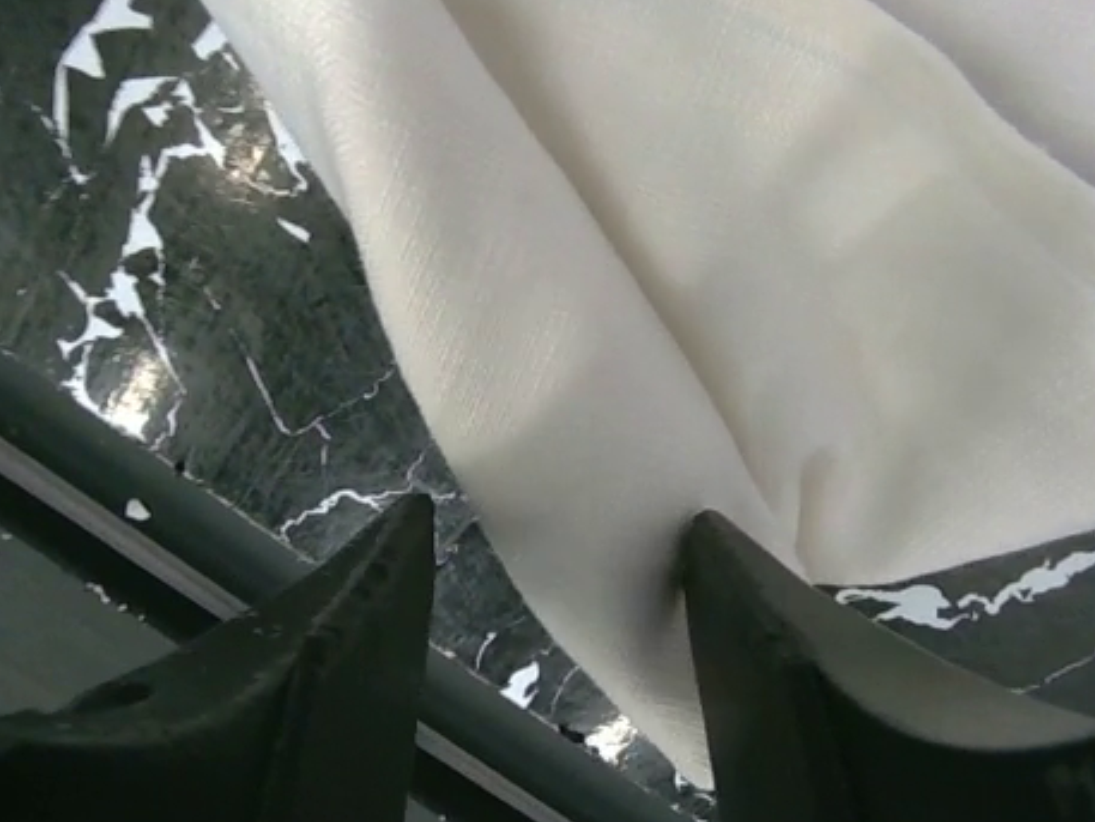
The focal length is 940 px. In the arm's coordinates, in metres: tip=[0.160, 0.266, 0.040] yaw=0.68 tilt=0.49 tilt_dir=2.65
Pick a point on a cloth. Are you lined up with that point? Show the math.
Cloth: at (708, 248)
Spot straight below the gripper: (549, 530)
Error right in the image ≈ 0.022 m
Error up in the image ≈ 0.041 m
Image right, in the arm's axes = (cos(yaw), sin(yaw)) = (cos(0.68), sin(0.68)) = (0.778, 0.629)
Image up, in the arm's axes = (-sin(yaw), cos(yaw)) = (-0.629, 0.778)
Move = error right × image right + error up × image up = 0.022 × (0.778, 0.629) + 0.041 × (-0.629, 0.778) = (-0.009, 0.046) m
Target = tip + move = (0.160, 0.266) + (-0.009, 0.046) = (0.151, 0.312) m
Distance to move = √((-0.009)² + 0.046²) = 0.047 m
Lined up (within 0.02 m)? 0.047 ≥ 0.02, so no
